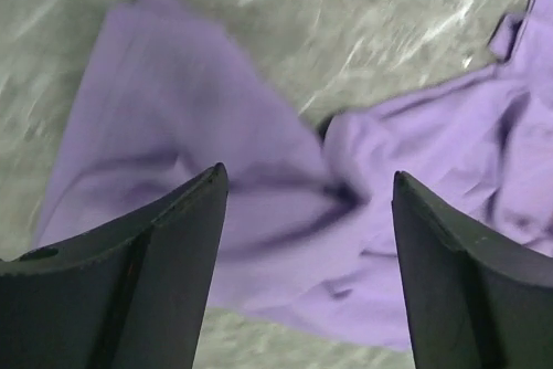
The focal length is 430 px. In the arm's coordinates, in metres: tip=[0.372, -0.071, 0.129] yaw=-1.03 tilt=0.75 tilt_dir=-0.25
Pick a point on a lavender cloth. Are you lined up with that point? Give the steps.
Lavender cloth: pixel (171, 102)
Where the gripper would land, going straight down: (210, 100)
Error right in the picture: about -0.020 m
Error up in the picture: about 0.002 m
Picture right, in the arm's axes = (cos(yaw), sin(yaw)) = (cos(-1.03), sin(-1.03)) = (0.515, -0.857)
Picture up, in the arm's axes = (-sin(yaw), cos(yaw)) = (0.857, 0.515)
Move = error right * picture right + error up * picture up = -0.020 * (0.515, -0.857) + 0.002 * (0.857, 0.515) = (-0.009, 0.018) m
Goal = tip + move = (0.372, -0.071) + (-0.009, 0.018) = (0.363, -0.053) m
Distance to move = sqrt((-0.009)^2 + 0.018^2) = 0.02012 m
Lined up (within 0.02 m)? 0.02012 >= 0.02, so no
